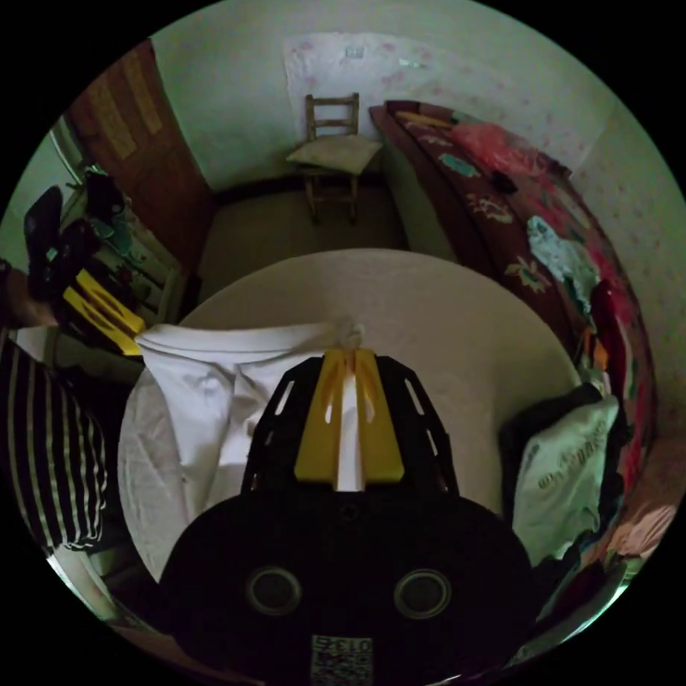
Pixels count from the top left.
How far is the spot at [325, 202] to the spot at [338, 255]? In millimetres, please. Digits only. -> 1236
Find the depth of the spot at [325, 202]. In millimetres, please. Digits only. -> 1225
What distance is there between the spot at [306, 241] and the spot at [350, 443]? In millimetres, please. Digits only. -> 1203
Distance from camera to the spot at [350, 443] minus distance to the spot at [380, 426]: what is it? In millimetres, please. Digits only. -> 149
